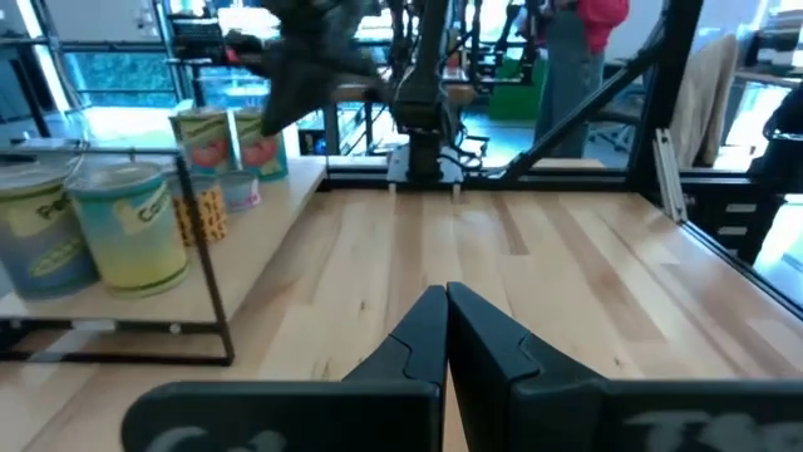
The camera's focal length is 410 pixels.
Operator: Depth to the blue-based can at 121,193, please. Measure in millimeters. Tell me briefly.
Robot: Depth: 308 millimeters.
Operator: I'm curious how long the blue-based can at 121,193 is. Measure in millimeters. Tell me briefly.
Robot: I'd put the blue-based can at 121,193 at 111 millimeters.
